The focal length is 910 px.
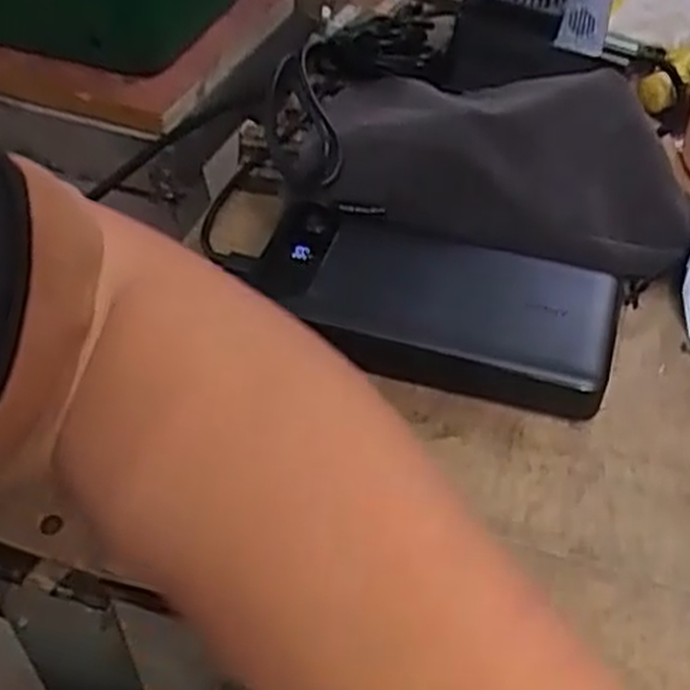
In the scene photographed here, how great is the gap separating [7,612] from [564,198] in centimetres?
29.0

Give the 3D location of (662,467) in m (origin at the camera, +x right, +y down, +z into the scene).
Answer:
(0.126, 0.049, 0.351)

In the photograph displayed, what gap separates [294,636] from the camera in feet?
0.631

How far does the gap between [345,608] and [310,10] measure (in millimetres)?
492

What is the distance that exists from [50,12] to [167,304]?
448 mm

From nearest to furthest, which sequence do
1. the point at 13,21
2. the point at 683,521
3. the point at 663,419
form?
the point at 683,521, the point at 663,419, the point at 13,21

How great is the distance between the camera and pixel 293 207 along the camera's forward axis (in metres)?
0.411

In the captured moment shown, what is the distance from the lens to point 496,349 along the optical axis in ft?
1.200

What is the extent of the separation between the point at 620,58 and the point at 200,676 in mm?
389

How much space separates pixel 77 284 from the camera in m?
0.222

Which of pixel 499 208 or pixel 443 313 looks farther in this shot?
pixel 499 208

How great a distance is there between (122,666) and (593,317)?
24.1cm

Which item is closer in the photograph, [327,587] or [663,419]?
[327,587]

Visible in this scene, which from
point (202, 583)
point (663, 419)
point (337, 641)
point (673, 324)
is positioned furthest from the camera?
point (673, 324)

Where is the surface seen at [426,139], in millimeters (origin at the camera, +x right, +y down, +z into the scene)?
(37, -93, 409)

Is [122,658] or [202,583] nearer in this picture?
[202,583]

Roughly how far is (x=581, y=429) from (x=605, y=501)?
0.037 meters

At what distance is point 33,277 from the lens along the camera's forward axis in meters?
0.220

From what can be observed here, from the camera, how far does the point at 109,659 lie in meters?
0.387

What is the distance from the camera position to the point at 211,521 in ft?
0.704

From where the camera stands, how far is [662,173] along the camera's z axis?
41.3cm

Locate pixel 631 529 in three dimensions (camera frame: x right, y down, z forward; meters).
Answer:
(0.107, 0.069, 0.332)

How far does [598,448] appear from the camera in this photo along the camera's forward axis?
14.17 inches
